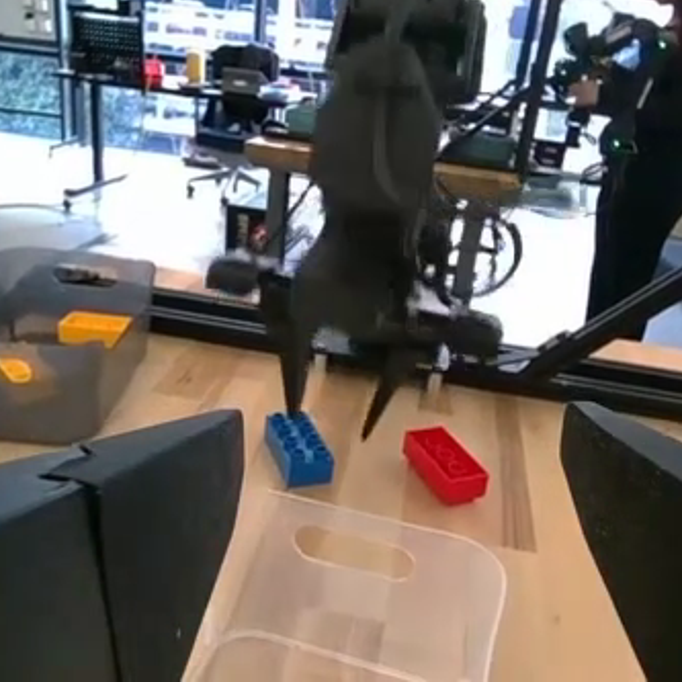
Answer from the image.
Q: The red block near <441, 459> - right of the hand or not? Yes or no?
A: Yes.
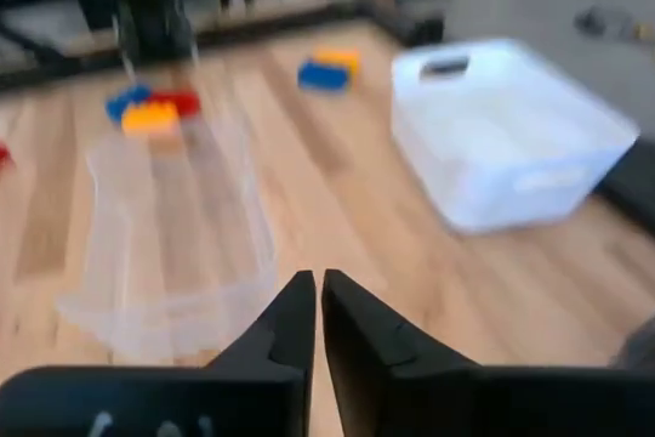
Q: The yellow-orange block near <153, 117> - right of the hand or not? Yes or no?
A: No.
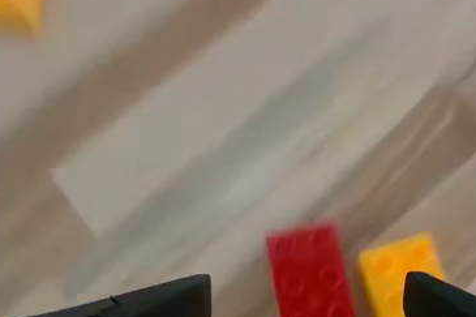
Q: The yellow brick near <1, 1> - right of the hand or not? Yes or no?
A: No.
